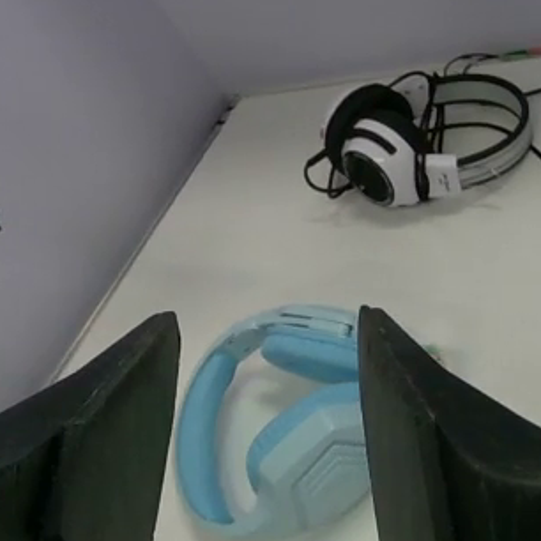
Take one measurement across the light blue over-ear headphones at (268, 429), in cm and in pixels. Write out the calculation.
True size ≈ 16.8 cm
Edge pixels: (260, 315), (277, 536)
Size in the image = √((277 − 260)² + (536 − 315)²) = 222 px
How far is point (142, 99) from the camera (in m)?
0.99
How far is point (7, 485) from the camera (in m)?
0.06
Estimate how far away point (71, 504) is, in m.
0.08
